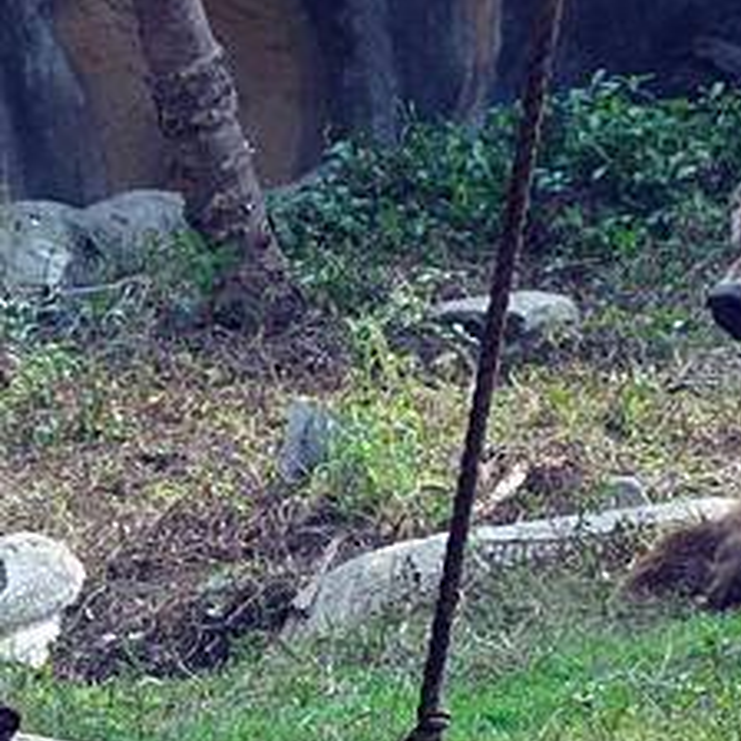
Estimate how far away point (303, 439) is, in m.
22.937
